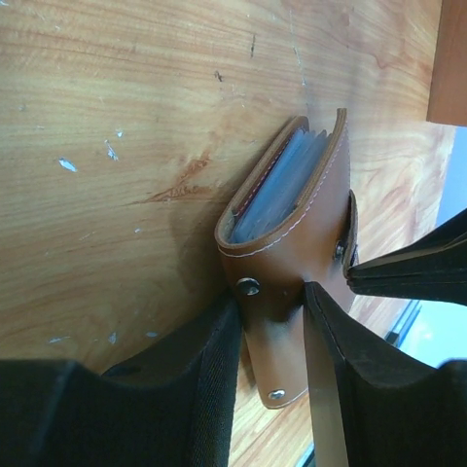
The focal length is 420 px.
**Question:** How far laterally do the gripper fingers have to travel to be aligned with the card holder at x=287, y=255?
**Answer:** Close to 5 millimeters to the right.

